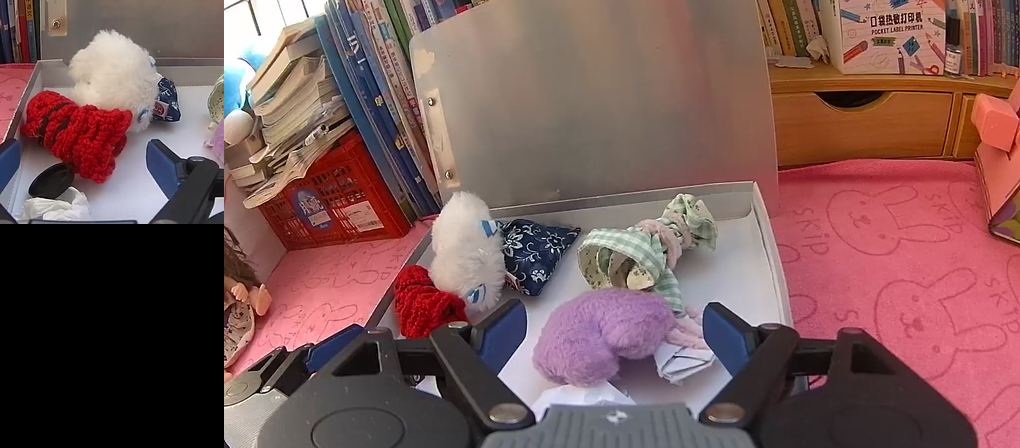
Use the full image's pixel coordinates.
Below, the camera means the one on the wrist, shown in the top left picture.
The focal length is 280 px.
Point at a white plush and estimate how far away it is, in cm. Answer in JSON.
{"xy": [114, 72], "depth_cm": 21.3}
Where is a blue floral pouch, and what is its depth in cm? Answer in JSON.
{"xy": [167, 101], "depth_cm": 23.8}
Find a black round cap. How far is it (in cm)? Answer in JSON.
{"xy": [50, 180], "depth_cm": 17.2}
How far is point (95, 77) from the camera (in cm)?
21.7
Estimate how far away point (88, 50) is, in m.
0.233
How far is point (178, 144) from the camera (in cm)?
22.0
